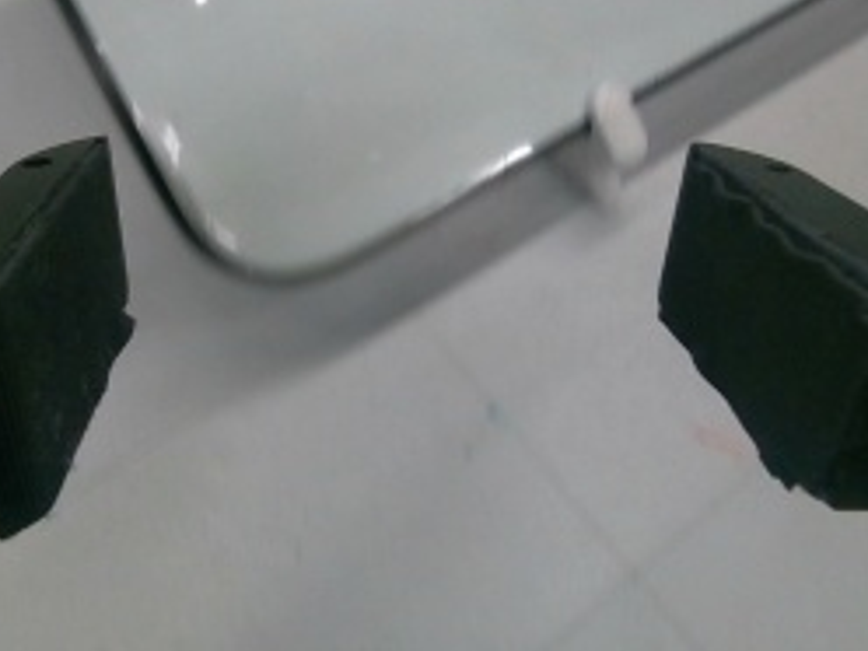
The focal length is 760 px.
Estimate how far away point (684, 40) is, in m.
0.219
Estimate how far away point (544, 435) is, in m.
0.195
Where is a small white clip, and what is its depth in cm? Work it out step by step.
Location: (614, 124)
Opposite edges: (589, 143), (645, 143)
Size in pixels = 645 - 589 = 56 px
True size ≈ 1.5 cm
Distance = focal length * true size / size in pixels = 760 * 1.5 / 56 = 20.4 cm
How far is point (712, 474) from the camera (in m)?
0.189
